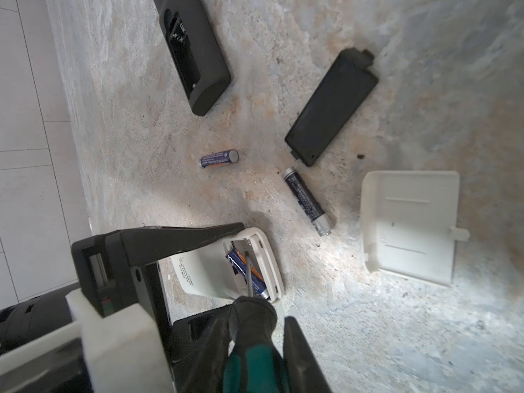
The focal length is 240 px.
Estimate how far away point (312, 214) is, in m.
0.140
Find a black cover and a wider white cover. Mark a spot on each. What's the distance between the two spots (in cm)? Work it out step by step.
Black cover: pixel (331, 107), depth ≈ 12.6 cm
Wider white cover: pixel (409, 224), depth ≈ 11.3 cm
Offset across the image ≈ 6.4 cm
Depth offset = 12.6 - 11.3 = 1.3 cm
Straight-line distance = √(offset across the image² + depth offset²) = √(6.4² + 1.3²) = 6.5 cm
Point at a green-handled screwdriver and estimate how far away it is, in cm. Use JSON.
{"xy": [250, 357], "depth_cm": 6.8}
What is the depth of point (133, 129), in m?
0.317
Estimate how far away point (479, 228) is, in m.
0.096
